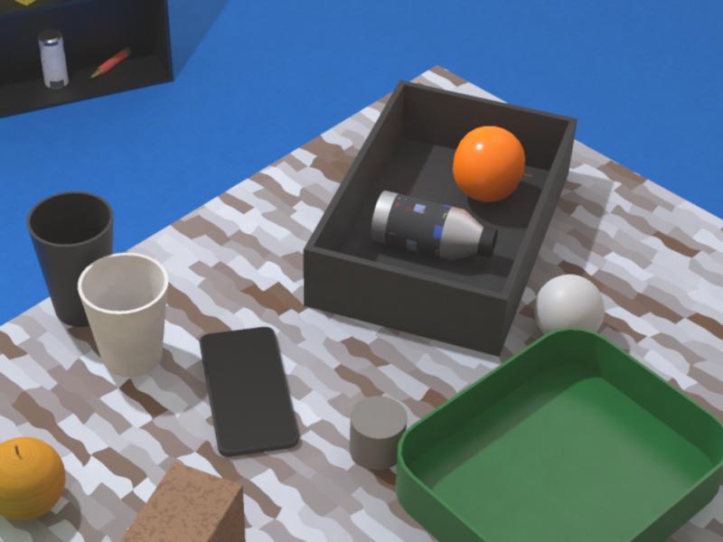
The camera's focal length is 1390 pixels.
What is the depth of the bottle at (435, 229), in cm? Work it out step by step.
True size ≈ 12.6 cm
Endpoints: (373, 214), (494, 243)
Apparent size = √((494 - 373)² + (243 - 214)²) = 124 px
Distance from the camera = focal length · true size / apparent size = 1390 · 12.6 / 124 = 141.2 cm
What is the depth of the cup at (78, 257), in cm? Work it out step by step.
True size ≈ 6.8 cm
Endpoints: (42, 269), (112, 246)
Apparent size = √((112 - 42)² + (269 - 246)²) = 74 px
Distance from the camera = focal length · true size / apparent size = 1390 · 6.8 / 74 = 127.7 cm
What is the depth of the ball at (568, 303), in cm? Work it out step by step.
True size ≈ 6.3 cm
Endpoints: (535, 305), (602, 302)
Apparent size = √((602 - 535)² + (305 - 302)²) = 67 px
Distance from the camera = focal length · true size / apparent size = 1390 · 6.3 / 67 = 130.7 cm
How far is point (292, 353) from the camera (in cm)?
132.0
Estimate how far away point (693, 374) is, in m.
1.31
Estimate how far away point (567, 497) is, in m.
1.20
